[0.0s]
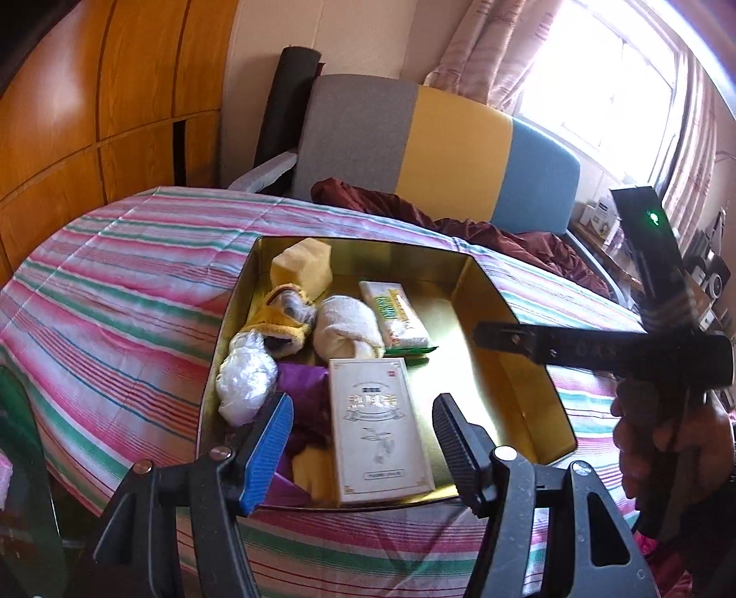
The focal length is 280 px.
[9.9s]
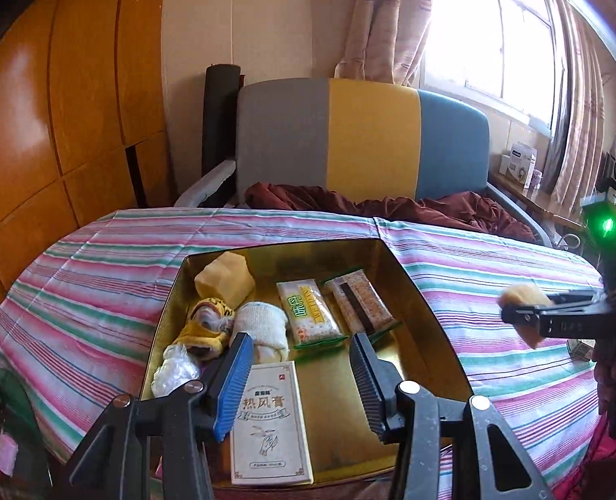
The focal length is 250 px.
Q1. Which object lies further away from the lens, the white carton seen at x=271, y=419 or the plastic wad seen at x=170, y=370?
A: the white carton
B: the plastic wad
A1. B

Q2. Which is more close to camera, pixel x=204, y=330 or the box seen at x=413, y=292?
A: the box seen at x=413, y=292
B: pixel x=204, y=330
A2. B

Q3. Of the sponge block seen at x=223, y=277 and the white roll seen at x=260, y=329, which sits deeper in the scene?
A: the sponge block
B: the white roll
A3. A

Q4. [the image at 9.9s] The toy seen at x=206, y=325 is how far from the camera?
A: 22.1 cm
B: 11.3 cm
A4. A

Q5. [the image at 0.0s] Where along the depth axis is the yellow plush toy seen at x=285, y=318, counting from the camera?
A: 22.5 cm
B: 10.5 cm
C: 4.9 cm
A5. A

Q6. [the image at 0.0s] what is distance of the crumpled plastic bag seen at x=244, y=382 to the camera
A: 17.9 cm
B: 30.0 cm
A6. A

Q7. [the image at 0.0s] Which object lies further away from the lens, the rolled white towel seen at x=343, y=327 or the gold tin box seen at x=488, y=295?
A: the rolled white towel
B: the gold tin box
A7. B

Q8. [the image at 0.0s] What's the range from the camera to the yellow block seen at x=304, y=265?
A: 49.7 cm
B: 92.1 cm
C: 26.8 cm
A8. C

